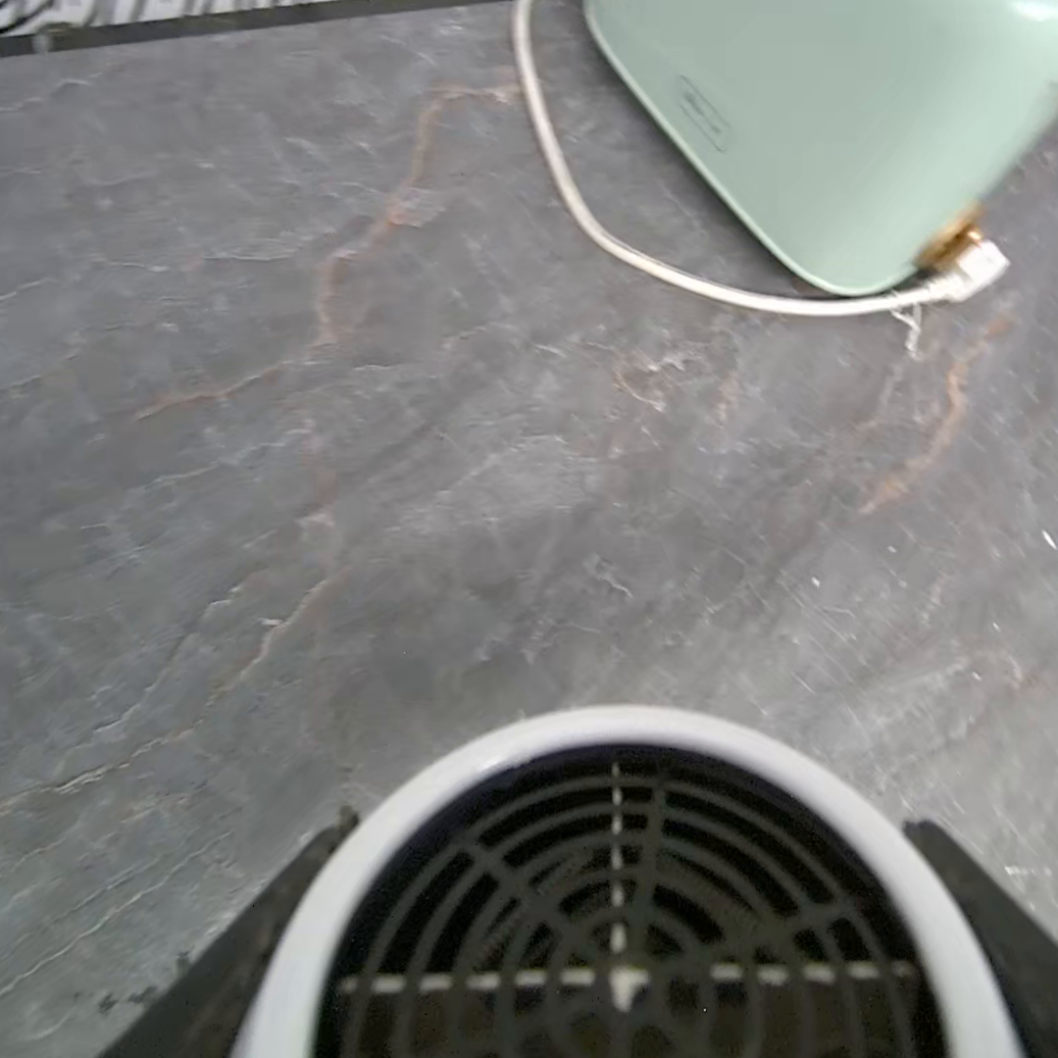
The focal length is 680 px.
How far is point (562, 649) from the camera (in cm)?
27.8
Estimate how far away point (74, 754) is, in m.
0.22
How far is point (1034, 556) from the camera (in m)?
0.36
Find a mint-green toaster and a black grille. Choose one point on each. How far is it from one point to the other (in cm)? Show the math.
Mint-green toaster: pixel (849, 21), depth ≈ 26.6 cm
Black grille: pixel (624, 914), depth ≈ 7.2 cm
Offset across the image ≈ 22.5 cm
Depth offset = 26.6 - 7.2 = 19.4 cm
Straight-line distance = √(offset across the image² + depth offset²) = √(22.5² + 19.4²) = 29.7 cm
